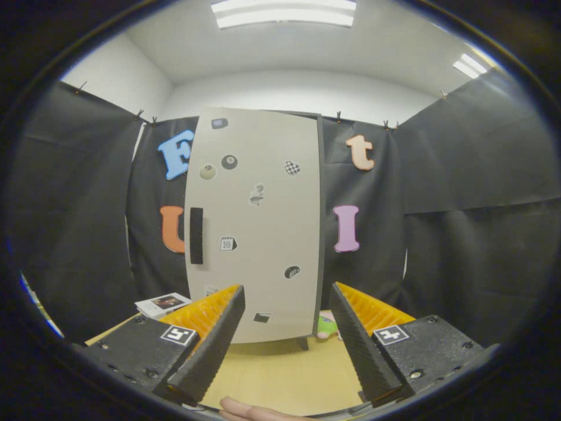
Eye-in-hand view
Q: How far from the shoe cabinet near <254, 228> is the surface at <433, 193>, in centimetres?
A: 103.1
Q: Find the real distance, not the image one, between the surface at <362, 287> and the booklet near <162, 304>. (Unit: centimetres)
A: 112.3
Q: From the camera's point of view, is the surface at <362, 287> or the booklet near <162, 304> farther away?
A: surface at <362, 287>
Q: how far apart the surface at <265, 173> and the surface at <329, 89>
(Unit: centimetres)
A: 145.4
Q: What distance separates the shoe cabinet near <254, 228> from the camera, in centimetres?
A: 41.0
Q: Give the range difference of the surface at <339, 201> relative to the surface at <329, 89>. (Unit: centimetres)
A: -18.4
